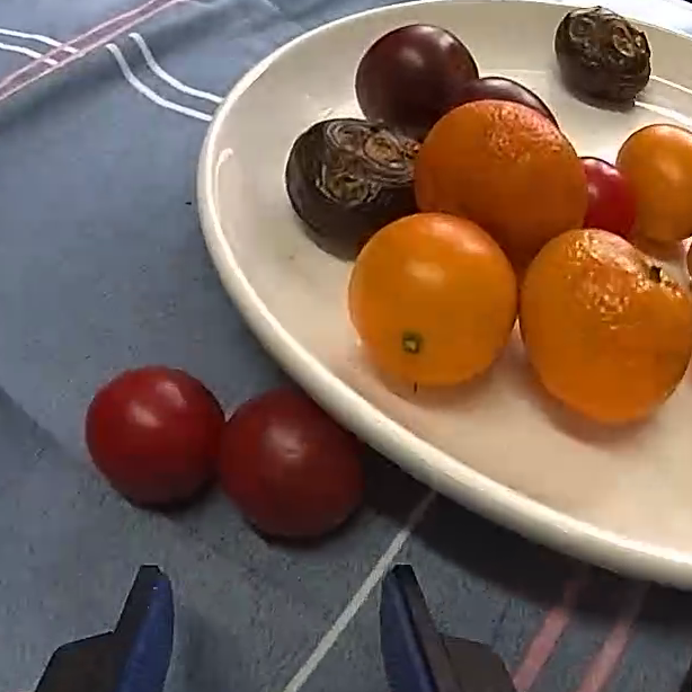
**Question:** With the photo rotated by one half turn, is the red tomato at x=152, y=423 to the right or left of the dark wrinkled fruit at x=603, y=52?
**Answer:** right

**Question:** If a printed copy of the photo were rotated by 180 degrees once, where would the dark wrinkled fruit at x=603, y=52 be, left or right?
**Answer:** left

**Question:** Applying a synthetic depth-of-field filter focused right near the lens, which would lose less detail, the dark wrinkled fruit at x=603, y=52 or the red tomato at x=152, y=423?
**Answer:** the red tomato

